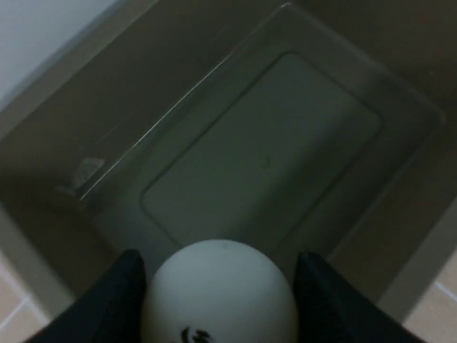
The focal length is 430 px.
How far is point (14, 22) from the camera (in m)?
0.238
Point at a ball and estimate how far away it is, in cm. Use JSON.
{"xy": [218, 300], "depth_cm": 8.9}
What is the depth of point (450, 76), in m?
0.301
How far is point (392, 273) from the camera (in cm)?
20.7
